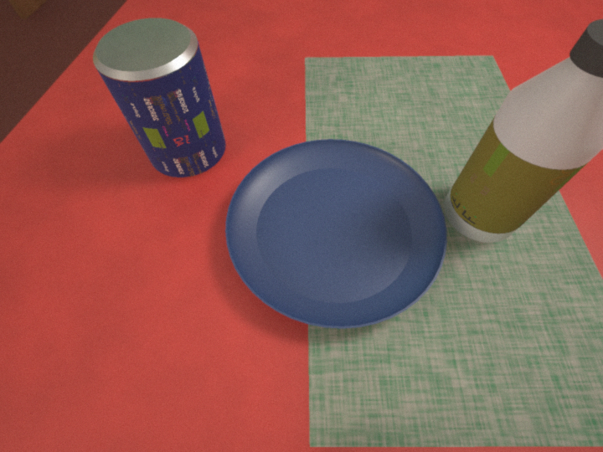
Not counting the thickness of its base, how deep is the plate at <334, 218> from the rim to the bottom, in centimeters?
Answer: 1.5
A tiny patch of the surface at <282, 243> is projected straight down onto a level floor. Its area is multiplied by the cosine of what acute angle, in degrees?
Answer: 0
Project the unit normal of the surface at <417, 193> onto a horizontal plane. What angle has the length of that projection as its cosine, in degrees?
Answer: 56
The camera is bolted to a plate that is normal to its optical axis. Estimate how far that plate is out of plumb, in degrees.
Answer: 59
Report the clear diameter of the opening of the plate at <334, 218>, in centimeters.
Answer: 17.0
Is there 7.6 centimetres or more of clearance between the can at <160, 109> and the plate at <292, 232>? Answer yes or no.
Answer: no
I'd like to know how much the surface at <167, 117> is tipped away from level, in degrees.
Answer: 90
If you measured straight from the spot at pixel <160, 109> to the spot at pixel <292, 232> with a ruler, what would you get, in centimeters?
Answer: 13.6
